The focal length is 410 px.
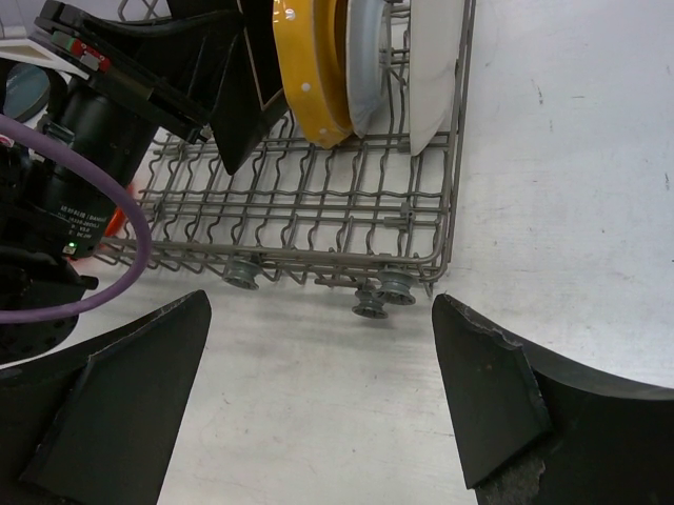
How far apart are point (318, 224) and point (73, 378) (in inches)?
13.38

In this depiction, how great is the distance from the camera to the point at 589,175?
349 millimetres

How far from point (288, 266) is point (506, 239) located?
0.19 m

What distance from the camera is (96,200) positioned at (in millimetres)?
265

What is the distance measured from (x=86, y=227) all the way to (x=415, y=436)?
276 mm

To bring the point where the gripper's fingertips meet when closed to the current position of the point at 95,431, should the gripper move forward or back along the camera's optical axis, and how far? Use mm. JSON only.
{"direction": "back", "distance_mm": 70}

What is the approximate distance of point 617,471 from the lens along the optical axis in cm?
5.7

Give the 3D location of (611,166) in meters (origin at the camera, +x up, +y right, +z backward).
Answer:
(0.078, 0.232, -0.346)

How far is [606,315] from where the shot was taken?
30.4cm

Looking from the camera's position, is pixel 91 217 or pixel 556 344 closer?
pixel 91 217

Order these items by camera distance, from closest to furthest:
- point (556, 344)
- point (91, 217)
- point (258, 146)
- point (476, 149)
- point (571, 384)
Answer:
point (571, 384) → point (91, 217) → point (556, 344) → point (476, 149) → point (258, 146)

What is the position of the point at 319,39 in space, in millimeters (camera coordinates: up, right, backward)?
(163, -13, -305)

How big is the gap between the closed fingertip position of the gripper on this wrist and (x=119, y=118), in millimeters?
194

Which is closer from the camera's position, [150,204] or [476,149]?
[476,149]

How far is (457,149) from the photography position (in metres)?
0.37

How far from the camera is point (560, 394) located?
0.07 metres

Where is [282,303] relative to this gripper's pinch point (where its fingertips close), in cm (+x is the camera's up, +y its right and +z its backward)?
(-2.6, -4.5, -24.1)

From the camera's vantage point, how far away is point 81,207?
0.26 meters

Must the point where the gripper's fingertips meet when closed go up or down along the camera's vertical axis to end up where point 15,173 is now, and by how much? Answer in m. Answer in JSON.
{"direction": "up", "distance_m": 0.065}

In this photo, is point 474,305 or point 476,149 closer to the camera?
point 474,305

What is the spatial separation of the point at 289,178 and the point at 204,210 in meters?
0.10

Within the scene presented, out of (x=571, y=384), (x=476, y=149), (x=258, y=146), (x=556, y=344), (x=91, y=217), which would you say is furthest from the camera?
(x=258, y=146)

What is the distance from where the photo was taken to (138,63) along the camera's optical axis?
0.803 ft

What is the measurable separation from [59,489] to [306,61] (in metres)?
0.30

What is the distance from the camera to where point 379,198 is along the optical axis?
0.40 metres

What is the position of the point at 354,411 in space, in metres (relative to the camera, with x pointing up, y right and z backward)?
(-0.124, 0.014, -0.333)

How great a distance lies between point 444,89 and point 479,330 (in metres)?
0.27
